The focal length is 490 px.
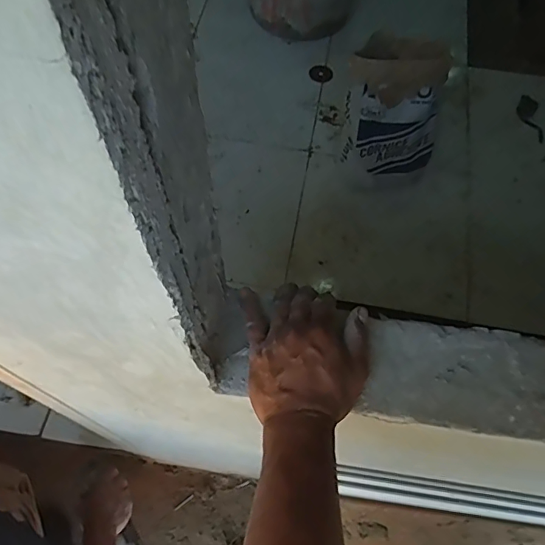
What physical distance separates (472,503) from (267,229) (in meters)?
0.976

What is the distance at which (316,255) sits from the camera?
4.740ft

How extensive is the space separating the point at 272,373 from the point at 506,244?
1.308 meters

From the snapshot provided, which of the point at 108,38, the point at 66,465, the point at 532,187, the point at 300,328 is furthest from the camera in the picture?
the point at 532,187

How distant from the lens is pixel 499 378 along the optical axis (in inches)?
17.79

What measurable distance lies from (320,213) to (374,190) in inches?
7.06

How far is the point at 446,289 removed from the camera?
140.0cm

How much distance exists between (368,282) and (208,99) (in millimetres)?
963

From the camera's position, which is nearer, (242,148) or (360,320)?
(360,320)

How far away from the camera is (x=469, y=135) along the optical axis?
168.4 cm

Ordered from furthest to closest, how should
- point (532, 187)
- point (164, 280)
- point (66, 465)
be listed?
point (532, 187)
point (66, 465)
point (164, 280)

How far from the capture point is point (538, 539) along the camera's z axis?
0.734 meters

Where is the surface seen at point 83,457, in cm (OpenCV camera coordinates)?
(-45.0, 43.9, 115.7)

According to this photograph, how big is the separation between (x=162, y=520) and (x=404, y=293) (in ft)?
2.886

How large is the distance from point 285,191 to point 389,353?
3.774ft

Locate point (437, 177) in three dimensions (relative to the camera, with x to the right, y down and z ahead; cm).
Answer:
(51.1, -29.6, 151.3)

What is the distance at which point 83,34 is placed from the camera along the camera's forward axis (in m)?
0.129

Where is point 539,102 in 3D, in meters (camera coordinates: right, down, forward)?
(0.971, -0.619, 1.772)

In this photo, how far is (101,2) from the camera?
0.136m

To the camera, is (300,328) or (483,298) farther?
(483,298)

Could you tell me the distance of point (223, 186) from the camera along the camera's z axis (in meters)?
1.542

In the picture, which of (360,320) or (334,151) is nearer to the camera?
(360,320)

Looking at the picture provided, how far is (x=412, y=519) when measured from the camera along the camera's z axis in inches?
29.25
